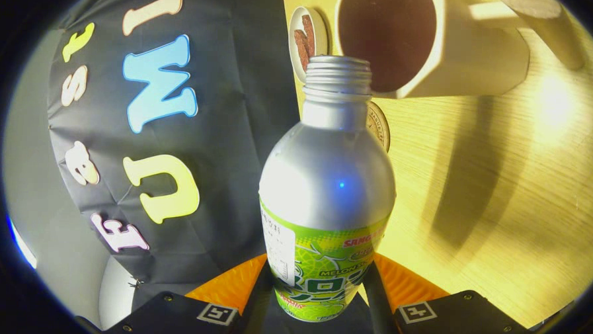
> Please tell me the depth of the silver bottle located at (325, 188) as seen from the camera. Answer in inches. Return JSON.
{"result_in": 3.0}
> how far away is the surface at (313, 270) from the camera in this shot
Answer in inches. Return JSON.
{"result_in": 3.6}
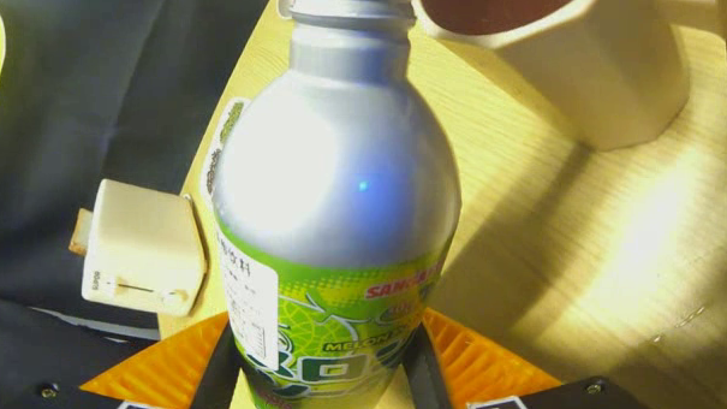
> Please tell me the depth of the surface at (601, 29) as seen from the camera. Answer in inches. Return JSON.
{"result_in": 3.1}
> how far away is the silver metal bottle located at (329, 193) from the camera in this shot
Answer in inches. Return JSON.
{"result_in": 3.0}
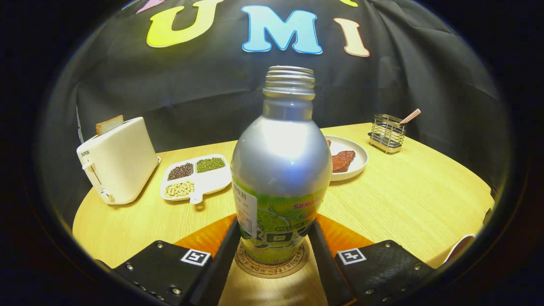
> Please tell me the depth of the wooden table located at (397, 200) as seen from the camera. Answer in inches. Return JSON.
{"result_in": 8.3}
> how far away is the round brown coaster located at (270, 269) from the camera in this shot
Answer in inches. Return JSON.
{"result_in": 4.8}
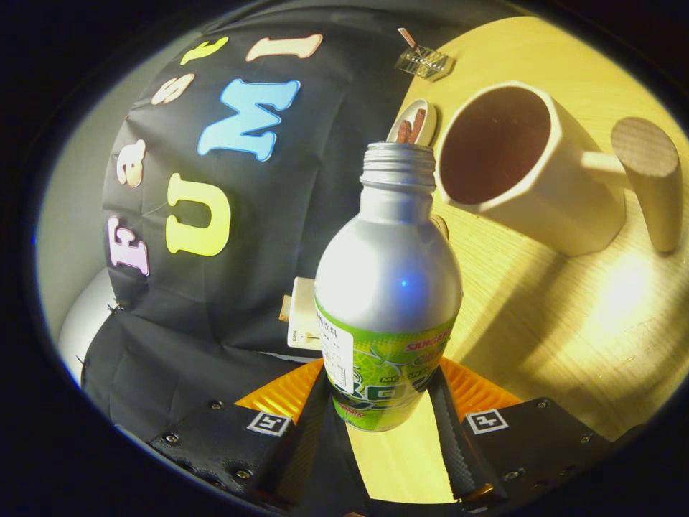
> Please tell me the depth of the green label located at (397, 369) as seen from the camera. Answer in inches. Return JSON.
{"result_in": 3.4}
> how far away is the surface at (332, 441) from the camera in this shot
Answer in inches. Return JSON.
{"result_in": 23.6}
